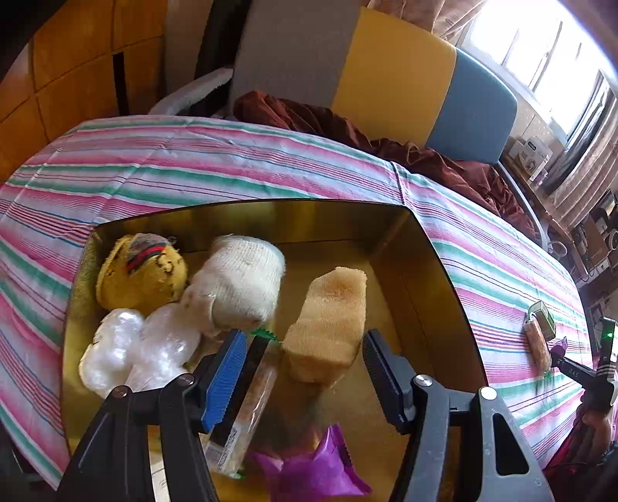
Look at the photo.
farther of the gold tray seen at (410, 278) and point (270, 389): The gold tray seen at (410, 278).
farther object (the striped tablecloth seen at (193, 162) | point (109, 271)): The striped tablecloth seen at (193, 162).
camera range to point (257, 464): 10.4cm.
the yellow sponge seen at (328, 324)–the gold tin seen at (444, 278) distance: 10.8cm.
farther item, the gold tin seen at (444, 278) vs the cracker pack seen at (247, 409): The gold tin.
